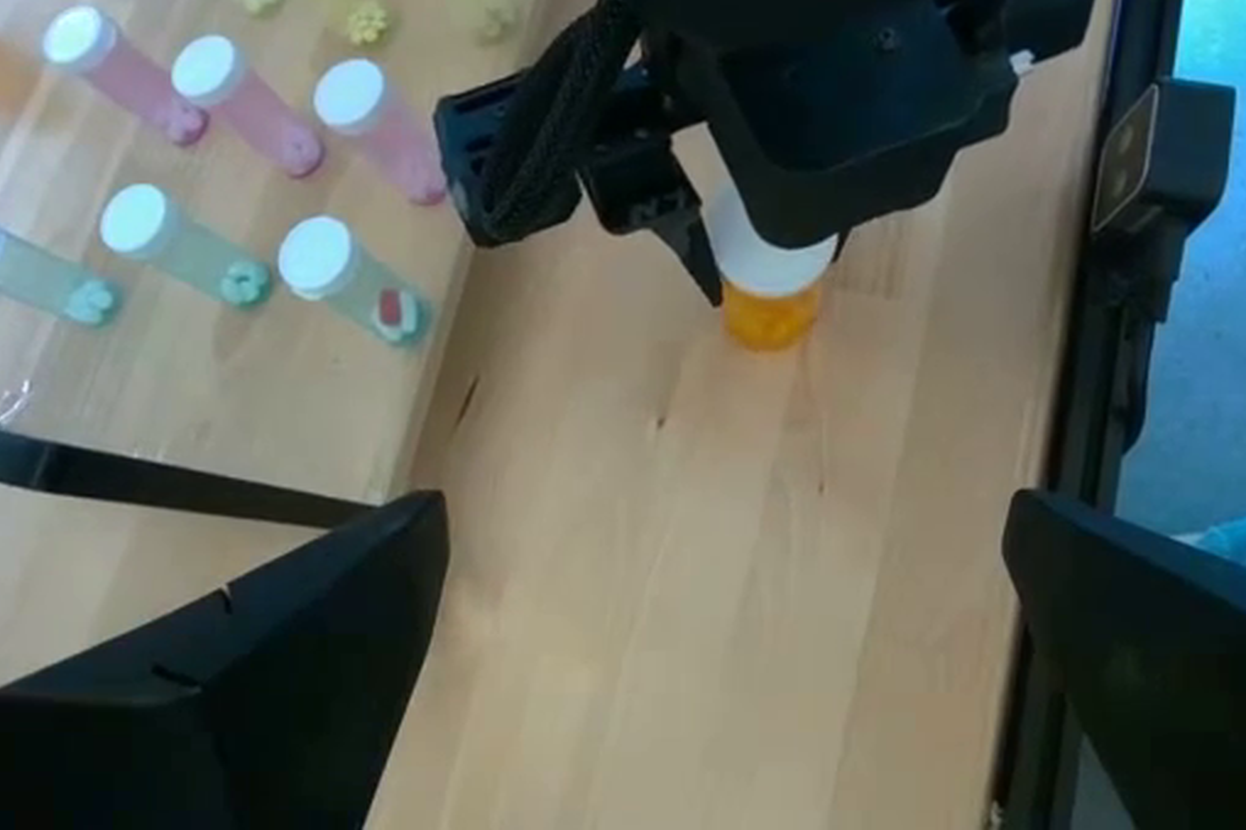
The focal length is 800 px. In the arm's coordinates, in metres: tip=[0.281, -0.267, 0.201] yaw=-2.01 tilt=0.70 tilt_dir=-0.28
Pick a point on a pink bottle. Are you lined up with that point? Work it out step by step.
Pink bottle: pixel (219, 84)
Where the gripper would land, going straight down: (750, 624)
Gap right in the picture ≈ -0.183 m
Gap up in the picture ≈ 0.188 m
Picture right, in the arm's axes = (cos(yaw), sin(yaw)) = (cos(-2.01), sin(-2.01)) = (-0.425, -0.905)
Picture up, in the arm's axes = (-sin(yaw), cos(yaw)) = (0.905, -0.425)
Move = gap right * picture right + gap up * picture up = -0.183 * (-0.425, -0.905) + 0.188 * (0.905, -0.425) = (0.248, 0.086) m
Goal = tip + move = (0.281, -0.267) + (0.248, 0.086) = (0.529, -0.181) m
Distance to move = sqrt(0.248^2 + 0.086^2) = 0.262 m
Lined up (within 0.02 m)? 0.262 >= 0.02, so no
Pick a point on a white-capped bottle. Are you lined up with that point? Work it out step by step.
White-capped bottle: pixel (148, 231)
Where the gripper would land, going straight down: (750, 624)
Gap right in the picture ≈ -0.202 m
Gap up in the picture ≈ 0.129 m
Picture right, in the arm's axes = (cos(yaw), sin(yaw)) = (cos(-2.01), sin(-2.01)) = (-0.425, -0.905)
Picture up, in the arm's axes = (-sin(yaw), cos(yaw)) = (0.905, -0.425)
Move = gap right * picture right + gap up * picture up = -0.202 * (-0.425, -0.905) + 0.129 * (0.905, -0.425) = (0.203, 0.128) m
Goal = tip + move = (0.281, -0.267) + (0.203, 0.128) = (0.484, -0.139) m
Distance to move = sqrt(0.203^2 + 0.128^2) = 0.240 m
Lined up (within 0.02 m)? 0.240 >= 0.02, so no
